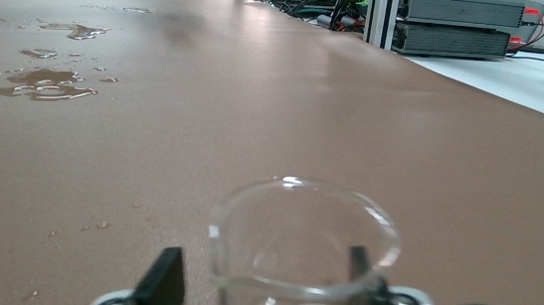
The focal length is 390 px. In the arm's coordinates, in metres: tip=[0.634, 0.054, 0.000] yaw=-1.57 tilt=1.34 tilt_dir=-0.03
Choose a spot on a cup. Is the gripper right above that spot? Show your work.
Cup: at (285, 235)
Where the gripper would land: (269, 266)
Error right in the picture ~ 0.007 m
Error up in the picture ~ 0.022 m
Picture right, in the arm's axes = (cos(yaw), sin(yaw)) = (cos(-1.57), sin(-1.57)) = (0.001, -1.000)
Picture up, in the arm's axes = (-sin(yaw), cos(yaw)) = (1.000, 0.001)
Move = error right * picture right + error up * picture up = 0.007 * (0.001, -1.000) + 0.022 * (1.000, 0.001) = (0.022, -0.007) m
Target = tip + move = (0.634, 0.054) + (0.022, -0.007) = (0.656, 0.047) m
Length of the move = sqrt(0.022**2 + (-0.007)**2) = 0.023 m
Lined up (within 0.02 m)? 0.023 >= 0.02, so no
